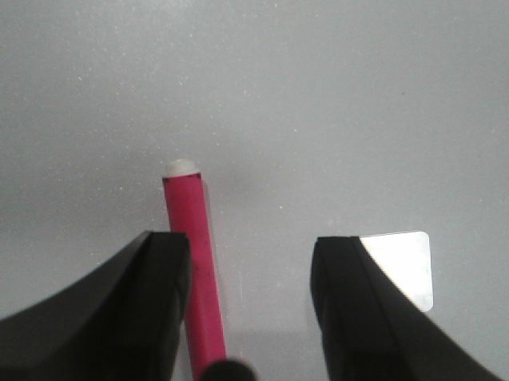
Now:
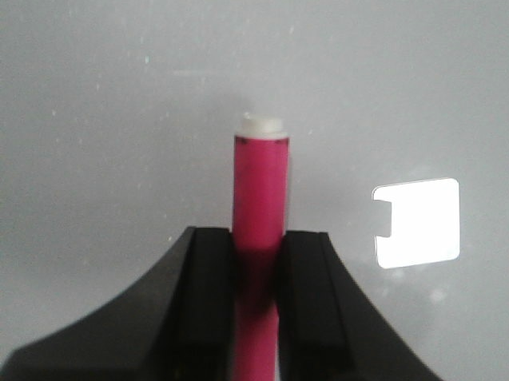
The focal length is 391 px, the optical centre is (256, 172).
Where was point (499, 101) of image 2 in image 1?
[413, 139]
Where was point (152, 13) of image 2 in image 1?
[161, 64]
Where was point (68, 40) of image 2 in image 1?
[97, 79]
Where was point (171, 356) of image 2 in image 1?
on the gripper
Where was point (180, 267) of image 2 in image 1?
on the gripper
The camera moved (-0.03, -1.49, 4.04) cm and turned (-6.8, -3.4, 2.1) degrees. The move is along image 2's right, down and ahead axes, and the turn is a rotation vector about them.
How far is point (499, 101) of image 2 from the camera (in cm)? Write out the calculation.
In image 1: (413, 139)
Lens distortion: small
With the camera's turn undone = (413, 139) rotated by (6.8, 3.4, -2.1) degrees = (442, 84)
Shift in x = 442 - 499 = -57 px
Pixels from centre = 442 - 256 = 186 px
Depth = (focal length * move right - pixels from centre * move ahead) / shift = (391 * (-0.03) - 186 * 4.04) / (-57) = (-11.73 - 751.44) / (-57) = -763.17 / (-57) = 13.4 cm
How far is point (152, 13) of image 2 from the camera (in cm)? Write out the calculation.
In image 1: (161, 64)
Lens distortion: small
With the camera's turn undone = (161, 64) rotated by (6.8, 3.4, -2.1) degrees = (177, 17)
Shift in x = 177 - 152 = 25 px
Pixels from centre = 177 - 256 = -79 px
Depth = (focal length * move right - pixels from centre * move ahead) / shift = (391 * (-0.03) - (-79) * 4.04) / 25 = (-11.73 - (-319.16)) / 25 = 307.43 / 25 = 12.3 cm
